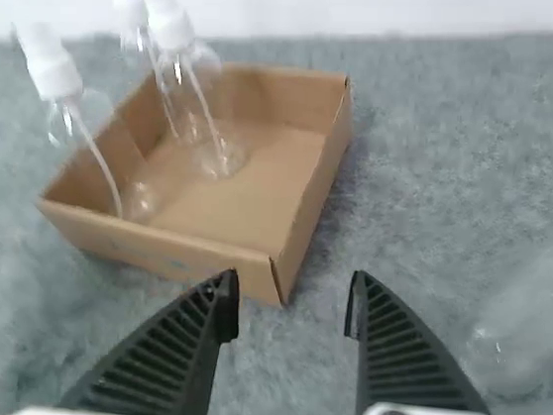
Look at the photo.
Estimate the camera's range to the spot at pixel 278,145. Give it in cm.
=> 36.2 centimeters.
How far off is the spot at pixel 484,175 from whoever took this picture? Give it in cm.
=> 31.6 centimeters.
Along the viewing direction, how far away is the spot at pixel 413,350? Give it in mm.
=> 95 millimeters.
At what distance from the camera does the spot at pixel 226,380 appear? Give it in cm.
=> 25.2 centimeters.
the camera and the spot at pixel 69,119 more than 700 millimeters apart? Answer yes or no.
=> No.
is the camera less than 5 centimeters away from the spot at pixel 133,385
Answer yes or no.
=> No.
